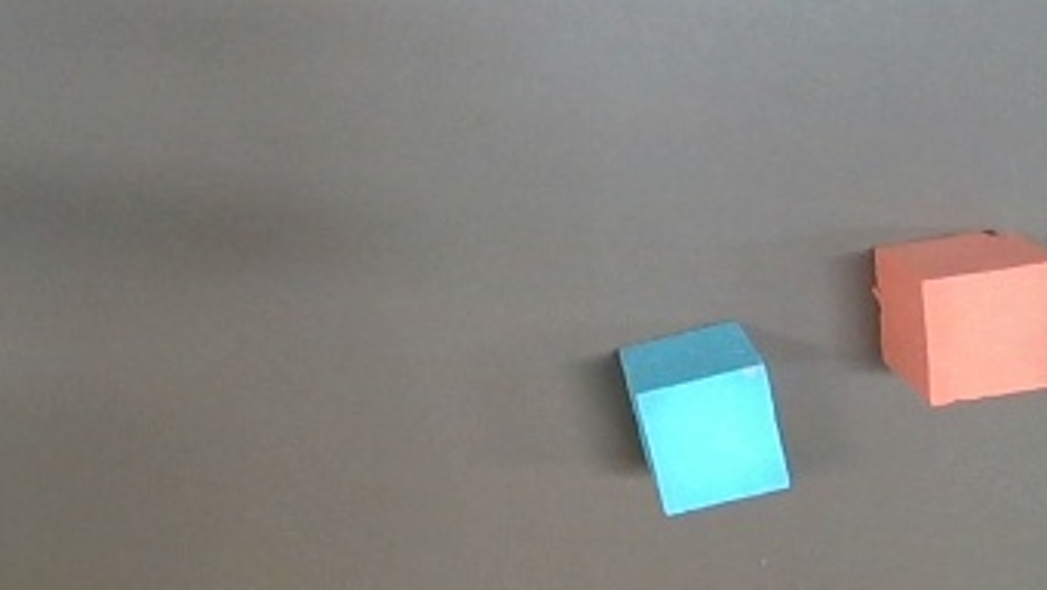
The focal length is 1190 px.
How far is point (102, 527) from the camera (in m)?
0.59
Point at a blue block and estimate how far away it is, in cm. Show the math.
Location: (701, 394)
Endpoints: (685, 332), (727, 499)
Size in the image = √((727 - 685)² + (499 - 332)²) = 172 px
Physical size ≈ 7.9 cm
Depth = focal length · physical size / size in the image = 1190 · 7.9 / 172 = 54.7 cm
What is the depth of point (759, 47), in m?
0.55
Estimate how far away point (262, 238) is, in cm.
56.2
